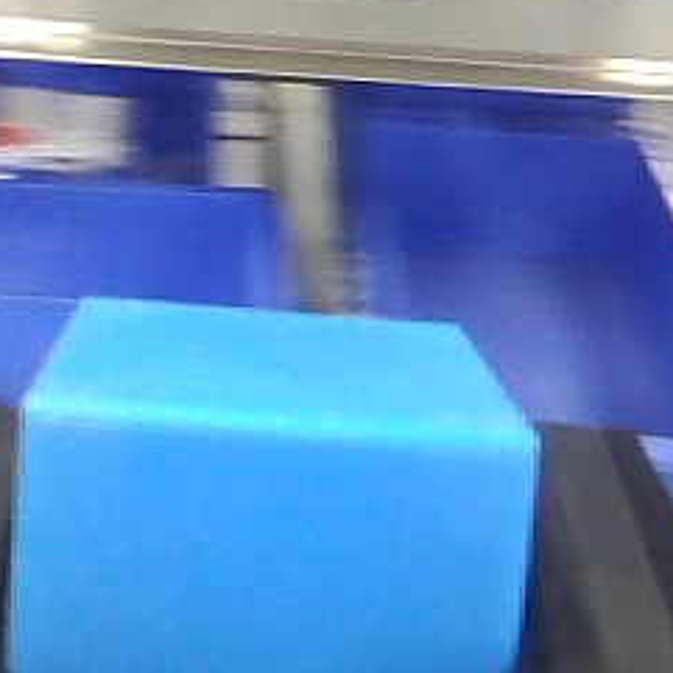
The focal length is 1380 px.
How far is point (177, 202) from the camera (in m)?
1.250
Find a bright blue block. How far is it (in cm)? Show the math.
Position in the image: (275, 509)
Edges: (11, 586), (518, 624)
Size in pixels = sqrt((518 - 11)^2 + (624 - 586)^2) = 508 px
True size: about 3.7 cm
Distance from the camera = focal length * true size / size in pixels = 1380 * 3.7 / 508 = 10.1 cm
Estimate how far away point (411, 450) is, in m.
0.096
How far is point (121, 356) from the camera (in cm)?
10.7
